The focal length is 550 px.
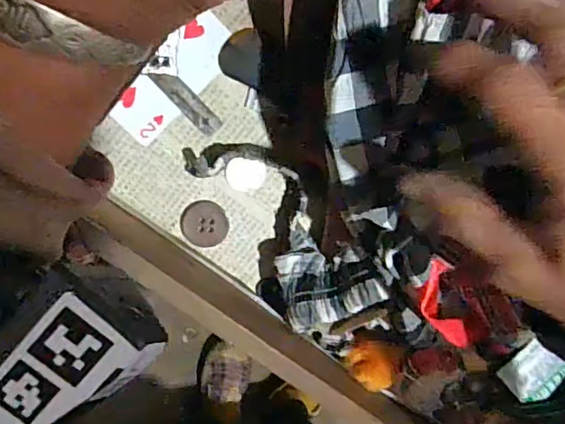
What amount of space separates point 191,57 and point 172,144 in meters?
0.054

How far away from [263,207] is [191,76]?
9.4cm

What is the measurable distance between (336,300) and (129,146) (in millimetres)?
157

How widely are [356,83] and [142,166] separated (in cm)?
14.7

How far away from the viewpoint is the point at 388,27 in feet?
0.854

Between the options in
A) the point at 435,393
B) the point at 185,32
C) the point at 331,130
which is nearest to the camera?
the point at 331,130

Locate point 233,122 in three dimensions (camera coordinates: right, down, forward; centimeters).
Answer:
(-3.1, -5.6, 34.5)

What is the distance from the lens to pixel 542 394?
0.415 meters

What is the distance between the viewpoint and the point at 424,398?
0.409m

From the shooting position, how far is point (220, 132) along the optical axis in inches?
13.56

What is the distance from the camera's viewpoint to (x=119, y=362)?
5.33 inches

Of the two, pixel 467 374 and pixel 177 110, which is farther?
pixel 467 374

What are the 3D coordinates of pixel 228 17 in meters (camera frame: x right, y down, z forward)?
(-0.033, -0.117, 0.332)

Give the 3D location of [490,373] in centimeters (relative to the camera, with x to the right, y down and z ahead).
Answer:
(15.7, 12.1, 41.5)

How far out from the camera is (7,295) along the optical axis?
22.4 cm

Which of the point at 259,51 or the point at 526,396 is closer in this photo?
the point at 259,51

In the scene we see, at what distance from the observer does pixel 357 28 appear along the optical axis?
25.9cm

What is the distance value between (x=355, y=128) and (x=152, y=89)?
132 mm

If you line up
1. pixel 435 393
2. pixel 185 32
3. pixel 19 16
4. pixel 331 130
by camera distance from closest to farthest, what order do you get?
pixel 19 16 → pixel 331 130 → pixel 185 32 → pixel 435 393

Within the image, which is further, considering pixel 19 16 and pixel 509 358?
pixel 509 358

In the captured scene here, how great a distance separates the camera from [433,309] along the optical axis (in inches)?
11.71

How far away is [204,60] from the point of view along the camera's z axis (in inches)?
13.20
